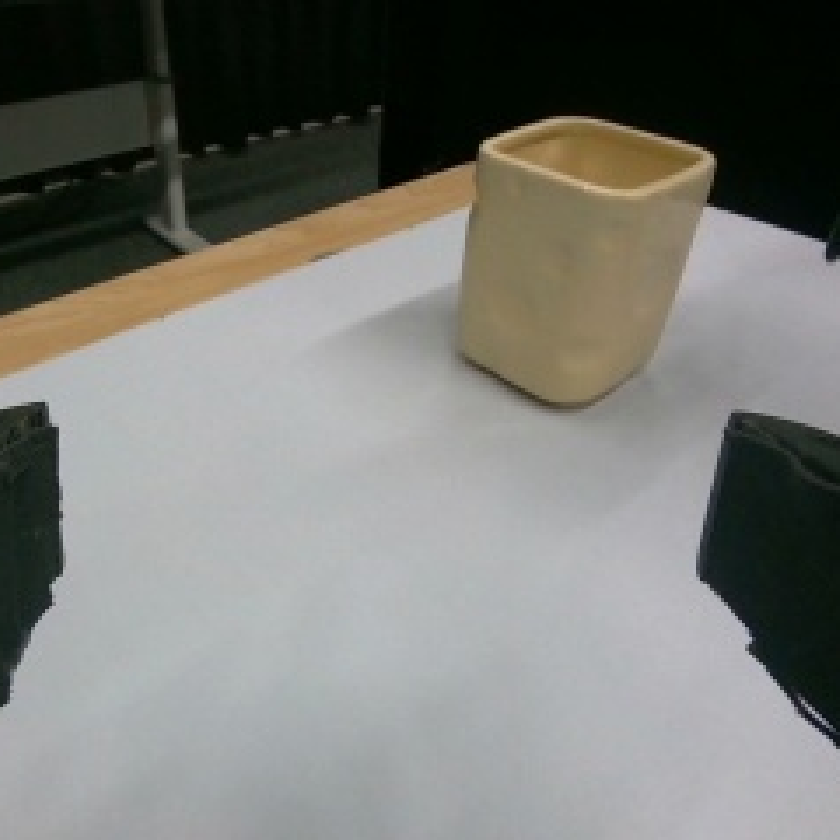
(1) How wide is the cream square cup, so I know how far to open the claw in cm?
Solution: 9.9 cm
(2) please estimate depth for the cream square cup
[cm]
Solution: 33.4 cm
